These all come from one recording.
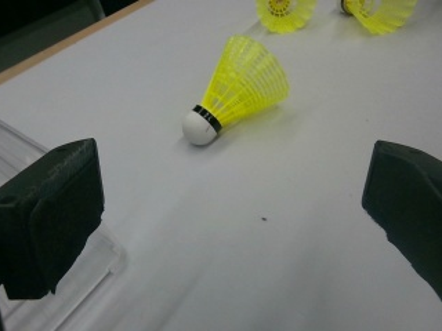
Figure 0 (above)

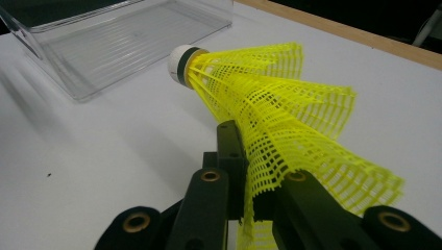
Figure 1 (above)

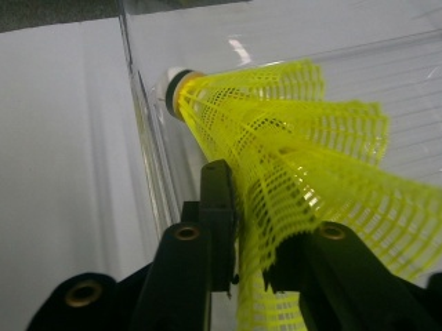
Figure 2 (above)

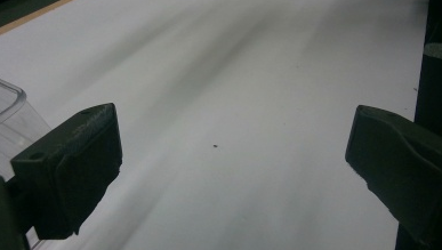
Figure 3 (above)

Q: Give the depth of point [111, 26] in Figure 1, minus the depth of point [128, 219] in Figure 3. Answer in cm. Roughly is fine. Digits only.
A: 20
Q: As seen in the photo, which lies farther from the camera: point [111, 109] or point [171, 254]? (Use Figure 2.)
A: point [111, 109]
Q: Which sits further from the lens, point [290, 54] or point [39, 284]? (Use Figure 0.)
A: point [290, 54]
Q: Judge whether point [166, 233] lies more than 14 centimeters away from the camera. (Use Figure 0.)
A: Yes.
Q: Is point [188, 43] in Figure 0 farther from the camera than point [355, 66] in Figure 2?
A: Yes.
